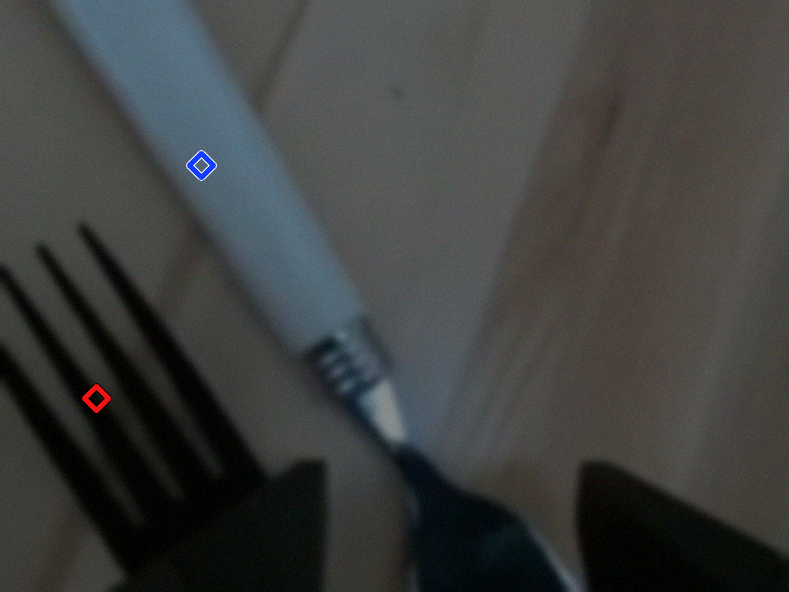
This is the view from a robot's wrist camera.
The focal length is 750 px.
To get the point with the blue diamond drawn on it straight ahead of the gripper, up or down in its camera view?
up
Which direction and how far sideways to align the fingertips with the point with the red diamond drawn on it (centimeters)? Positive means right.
-5.0
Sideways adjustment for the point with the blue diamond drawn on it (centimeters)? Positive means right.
-3.6
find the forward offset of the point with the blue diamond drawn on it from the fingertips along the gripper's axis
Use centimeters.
1.2
